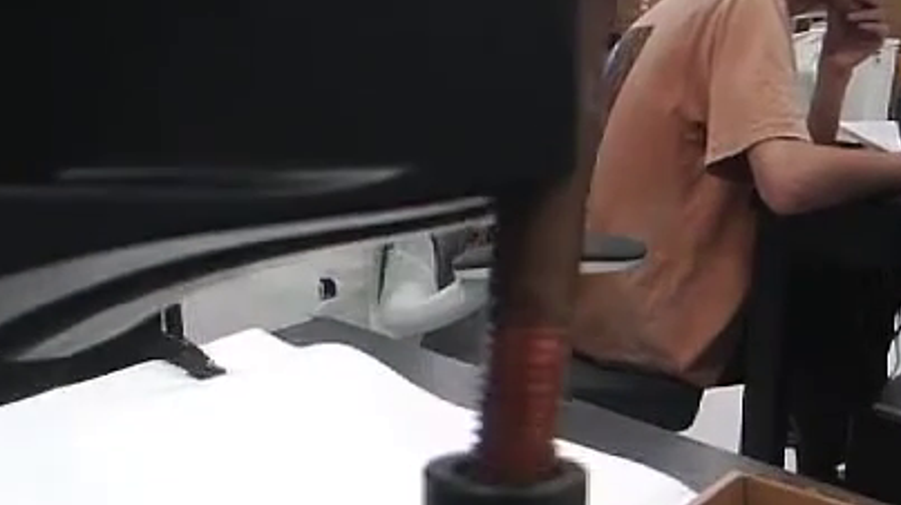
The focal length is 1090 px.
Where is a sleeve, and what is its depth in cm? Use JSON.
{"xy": [752, 108], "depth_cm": 142.6}
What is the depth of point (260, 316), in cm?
326.8
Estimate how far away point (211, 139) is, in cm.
10.0
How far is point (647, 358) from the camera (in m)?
1.640
